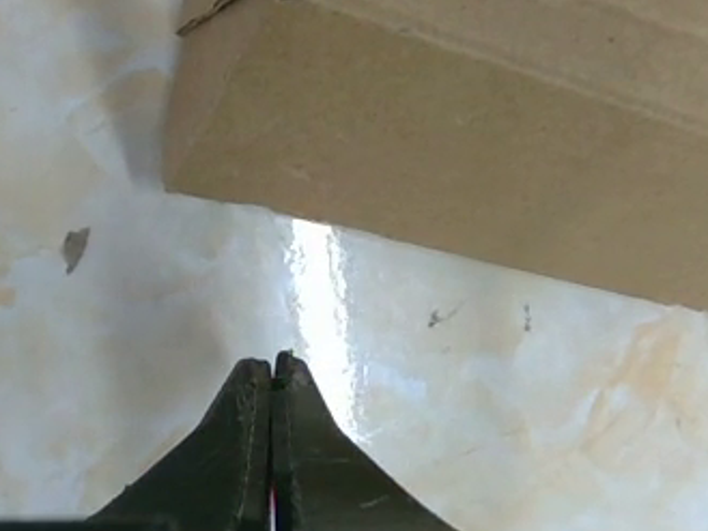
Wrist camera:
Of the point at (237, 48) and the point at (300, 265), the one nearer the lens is the point at (237, 48).
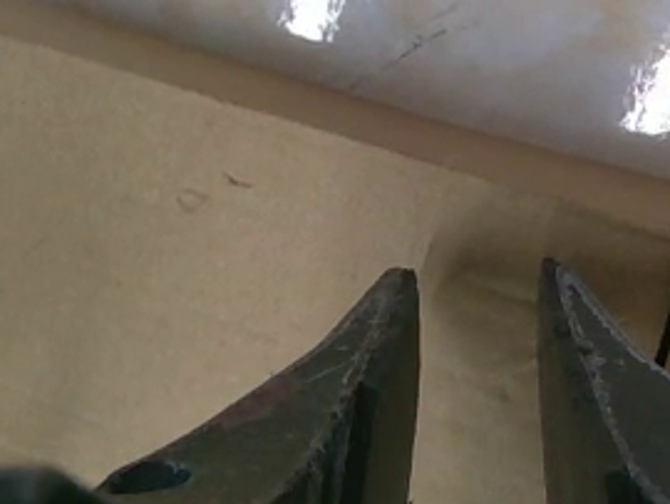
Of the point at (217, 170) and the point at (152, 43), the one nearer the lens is the point at (217, 170).
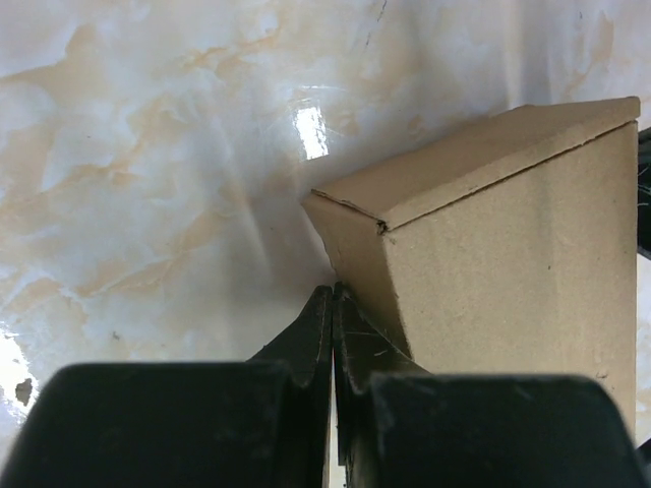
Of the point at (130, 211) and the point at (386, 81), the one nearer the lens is the point at (130, 211).
